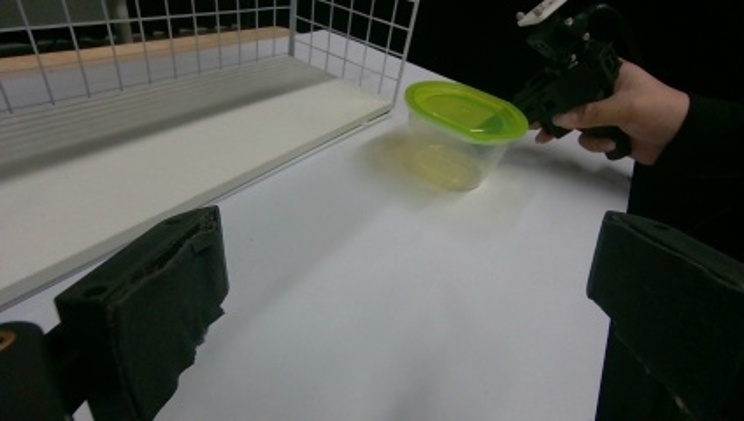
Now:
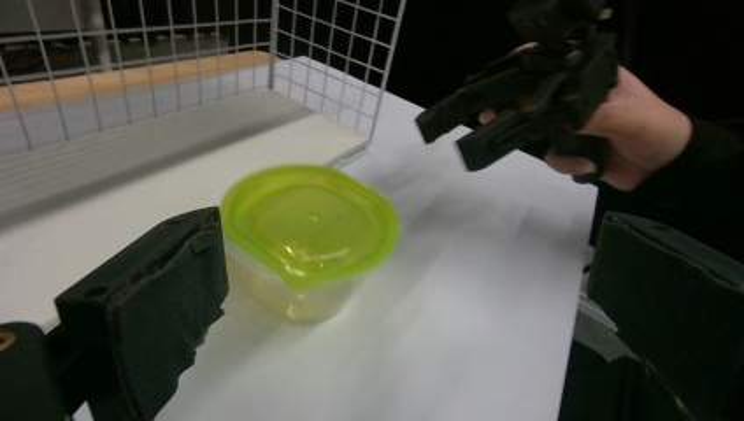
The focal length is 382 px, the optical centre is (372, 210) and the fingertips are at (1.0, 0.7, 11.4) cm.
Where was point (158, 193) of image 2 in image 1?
[178, 146]
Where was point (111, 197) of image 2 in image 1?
[131, 147]
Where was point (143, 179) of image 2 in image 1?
[162, 132]
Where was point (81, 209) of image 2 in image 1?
[101, 157]
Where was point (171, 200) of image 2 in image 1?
[190, 152]
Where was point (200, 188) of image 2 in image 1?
[221, 142]
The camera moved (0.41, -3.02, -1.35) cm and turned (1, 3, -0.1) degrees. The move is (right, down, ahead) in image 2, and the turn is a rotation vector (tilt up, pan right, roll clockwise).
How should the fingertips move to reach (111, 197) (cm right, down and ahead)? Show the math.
In image 1: (131, 147)
Lens distortion: small
Corrected for the turn = (131, 147) rotated by (-1, -3, 0.1) degrees = (103, 151)
Shift in y = 151 - 197 = -46 px
Pixels from centre = 151 - 210 = -59 px
Depth = (focal length * move down - pixels from centre * move ahead) / shift = (382 * (-3.02) - (-59) * (-1.35)) / (-46) = (-1153.64 - 79.65) / (-46) = -1233.29 / (-46) = 26.8 cm
Right of the camera ≈ -18.5 cm
Down from the camera ≈ -1.0 cm
Offset = (right, down, depth) - fingertips = (-18.5, -1.0, 26.8) - (1.0, 0.7, 11.4) = (-19.5, -1.7, 15.4) cm
Between the fingers? no
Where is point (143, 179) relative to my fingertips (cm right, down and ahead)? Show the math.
In image 1: (162, 132)
Lens distortion: small
Corrected for the turn = (162, 132) rotated by (-1, -3, 0.1) degrees = (136, 136)
Shift in y = 136 - 179 = -43 px
Pixels from centre = 136 - 210 = -74 px
Depth = (focal length * move down - pixels from centre * move ahead) / shift = (382 * (-3.02) - (-74) * (-1.35)) / (-43) = (-1153.64 - 99.9) / (-43) = -1253.54 / (-43) = 29.2 cm
Right of the camera ≈ -17.7 cm
Down from the camera ≈ -2.4 cm
Offset = (right, down, depth) - fingertips = (-17.7, -2.4, 29.2) - (1.0, 0.7, 11.4) = (-18.7, -3.1, 17.8) cm
Between the fingers? no
